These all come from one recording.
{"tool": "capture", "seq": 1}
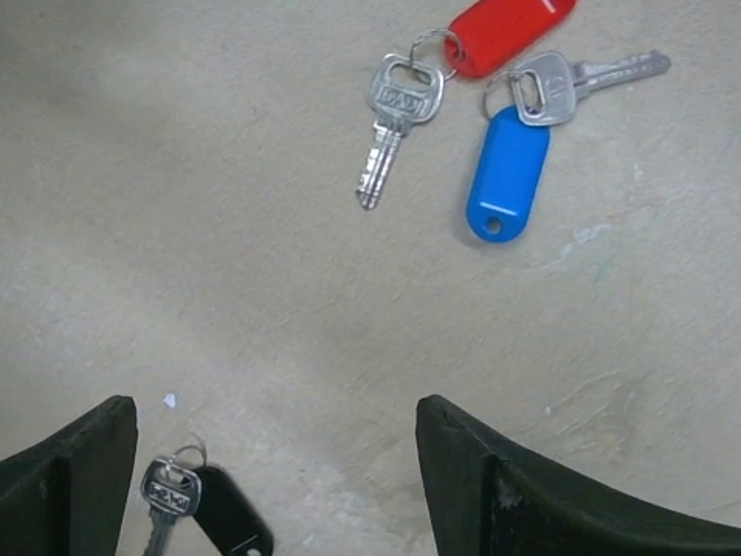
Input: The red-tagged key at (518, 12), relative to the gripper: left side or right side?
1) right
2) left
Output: 1
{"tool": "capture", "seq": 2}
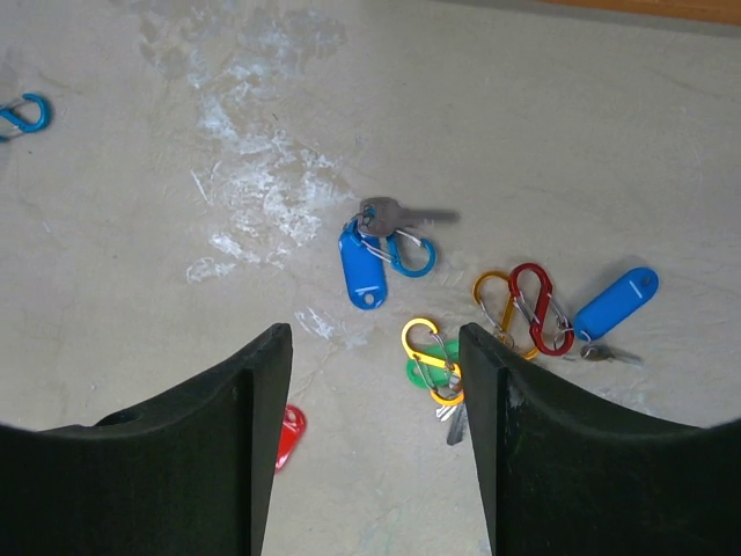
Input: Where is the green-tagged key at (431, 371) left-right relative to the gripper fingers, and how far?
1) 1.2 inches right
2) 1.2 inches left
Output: 1
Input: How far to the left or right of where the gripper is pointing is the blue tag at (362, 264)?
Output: 0.3 inches left
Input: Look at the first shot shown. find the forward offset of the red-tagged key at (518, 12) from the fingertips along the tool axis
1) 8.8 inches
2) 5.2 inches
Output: 2
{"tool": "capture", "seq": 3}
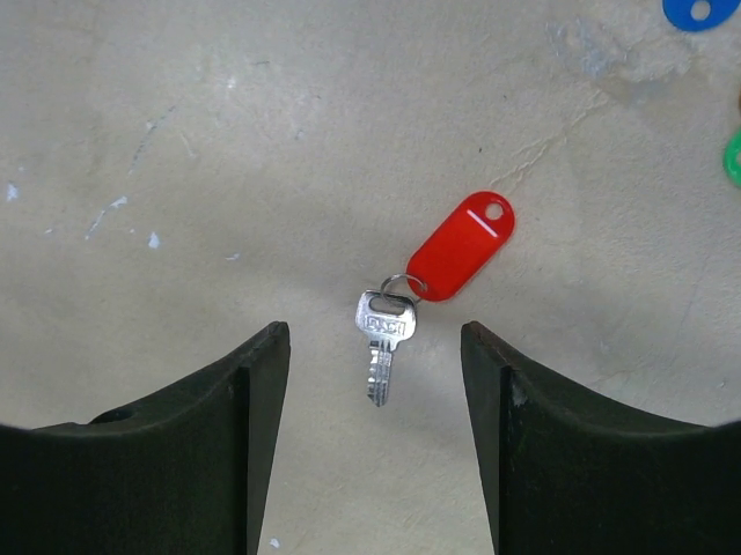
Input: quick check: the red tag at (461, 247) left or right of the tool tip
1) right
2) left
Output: 1
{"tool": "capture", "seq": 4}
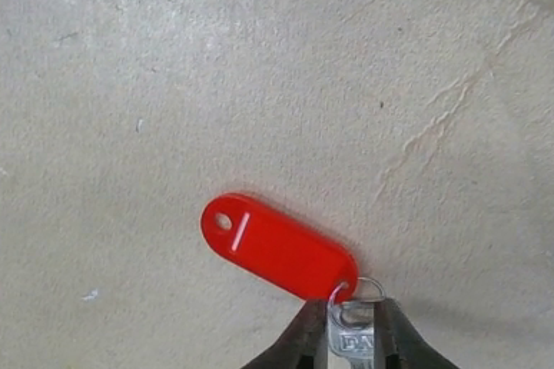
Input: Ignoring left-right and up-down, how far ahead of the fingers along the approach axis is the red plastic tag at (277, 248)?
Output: 0.8 inches
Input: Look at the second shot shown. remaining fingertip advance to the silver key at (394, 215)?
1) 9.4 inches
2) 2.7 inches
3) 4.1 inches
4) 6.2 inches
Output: 3
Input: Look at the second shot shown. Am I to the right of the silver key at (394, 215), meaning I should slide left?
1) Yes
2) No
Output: 2
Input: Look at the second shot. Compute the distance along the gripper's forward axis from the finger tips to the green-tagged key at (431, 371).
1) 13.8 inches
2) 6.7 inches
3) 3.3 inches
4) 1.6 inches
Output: 4
